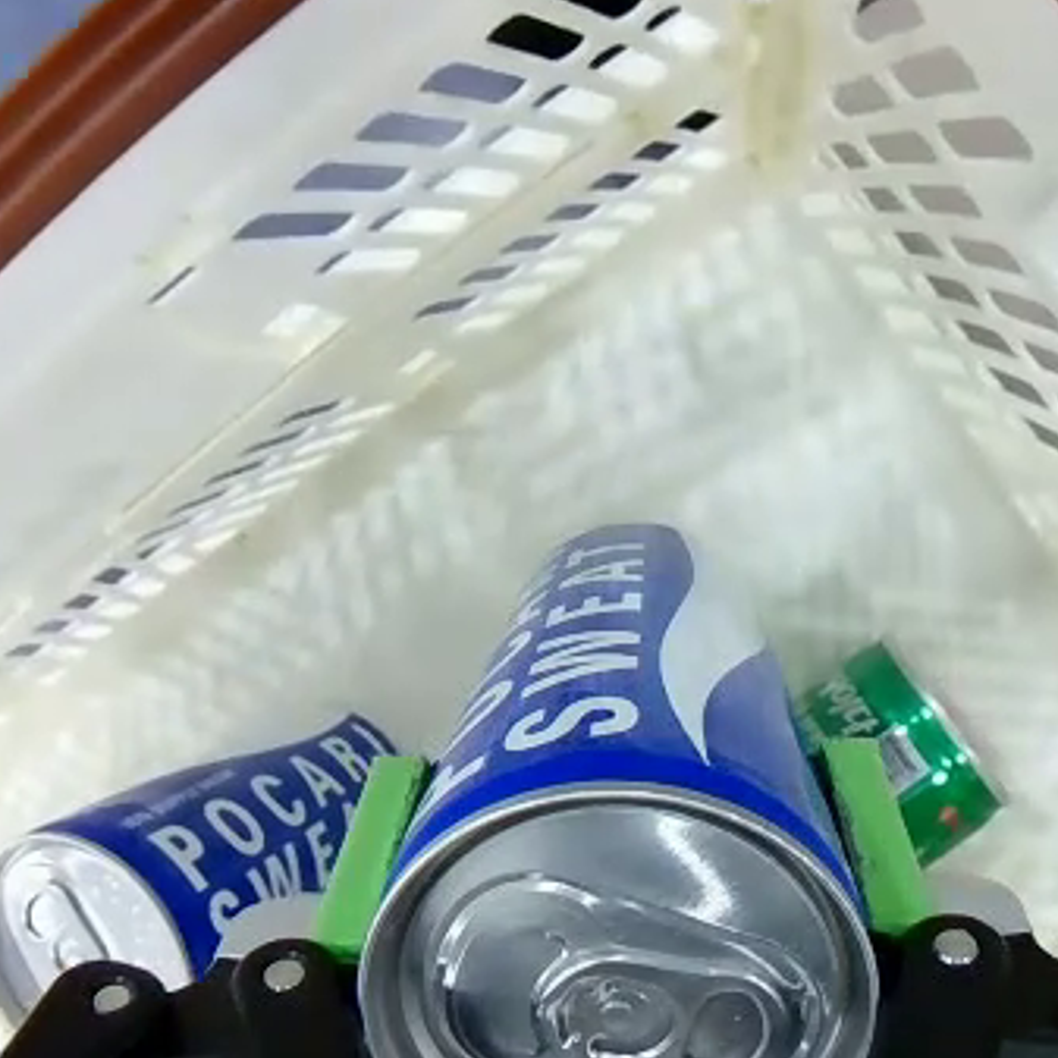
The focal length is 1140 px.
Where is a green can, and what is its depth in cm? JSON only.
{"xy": [949, 795], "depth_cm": 23.8}
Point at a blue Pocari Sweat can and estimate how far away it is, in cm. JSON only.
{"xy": [620, 965], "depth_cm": 10.8}
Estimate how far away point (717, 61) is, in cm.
20.2
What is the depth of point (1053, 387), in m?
0.194
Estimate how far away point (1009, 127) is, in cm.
13.8
